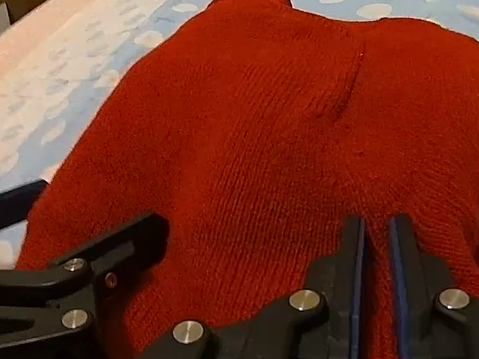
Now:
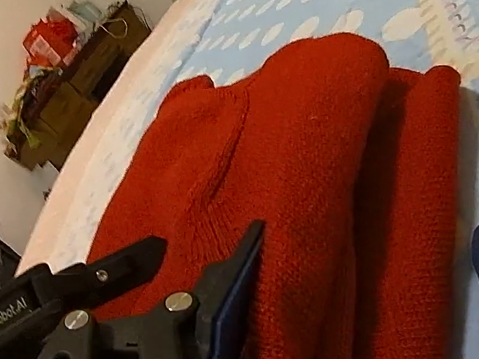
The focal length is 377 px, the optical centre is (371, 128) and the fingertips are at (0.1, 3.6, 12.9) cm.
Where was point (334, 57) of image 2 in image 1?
[466, 53]
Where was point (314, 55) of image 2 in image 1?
[442, 40]
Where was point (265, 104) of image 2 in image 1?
[389, 57]
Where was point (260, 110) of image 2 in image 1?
[382, 59]
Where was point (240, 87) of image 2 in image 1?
[351, 26]
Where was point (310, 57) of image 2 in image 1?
[438, 40]
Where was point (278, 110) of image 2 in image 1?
[406, 68]
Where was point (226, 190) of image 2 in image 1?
[352, 117]
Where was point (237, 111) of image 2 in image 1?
[353, 47]
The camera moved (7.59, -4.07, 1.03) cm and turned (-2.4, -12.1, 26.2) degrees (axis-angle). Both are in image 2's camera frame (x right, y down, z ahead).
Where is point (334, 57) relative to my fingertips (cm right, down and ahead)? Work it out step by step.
Match in image 1: (466, 53)
Lens distortion: small
Without the rotation = (466, 53) rotated by (2.4, 12.1, -26.2) degrees = (504, -25)
Disparity in x = 504 - 334 = 170 px
Pixels from centre = 504 - 371 = 133 px
Depth = (focal length × move right - pixels from centre × move ahead) / disparity = (377 × 7.59 - 133 × 1.03) / 170 = (2861.43 - 136.99) / 170 = 2724.44 / 170 = 16.0 cm
Right of the camera = (x - centre x) × depth / focal length = (334 - 371) × 16.0 / 377 = -1.6 cm
Down from the camera = (y - centre y) × depth / focal length = (57 - 128) × 16.0 / 377 = -3.0 cm
From the fingertips = (right, down, depth) - fingertips = (-1.6, -3.0, 16.0) - (0.1, 3.6, 12.9) = (-1.7, -6.6, 3.1) cm
Between the fingers? no
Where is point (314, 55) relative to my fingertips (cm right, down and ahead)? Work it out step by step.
Match in image 1: (442, 40)
Lens distortion: small
Without the rotation = (442, 40) rotated by (2.4, 12.1, -26.2) degrees = (473, -24)
Disparity in x = 473 - 314 = 159 px
Pixels from centre = 473 - 371 = 102 px
Depth = (focal length × move right - pixels from centre × move ahead) / disparity = (377 × 7.59 - 102 × 1.03) / 159 = (2861.43 - 105.06) / 159 = 2756.37 / 159 = 17.3 cm
Right of the camera = (x - centre x) × depth / focal length = (314 - 371) × 17.3 / 377 = -2.6 cm
Down from the camera = (y - centre y) × depth / focal length = (55 - 128) × 17.3 / 377 = -3.3 cm
From the fingertips = (right, down, depth) - fingertips = (-2.6, -3.3, 17.3) - (0.1, 3.6, 12.9) = (-2.7, -6.9, 4.4) cm
Between the fingers? no
